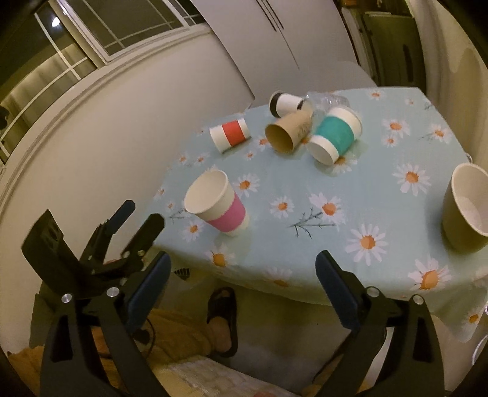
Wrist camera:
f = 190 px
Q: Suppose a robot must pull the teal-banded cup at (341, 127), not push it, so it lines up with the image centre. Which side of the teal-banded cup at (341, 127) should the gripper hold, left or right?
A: left
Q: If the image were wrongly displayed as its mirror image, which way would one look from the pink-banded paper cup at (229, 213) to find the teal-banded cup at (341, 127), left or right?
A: left
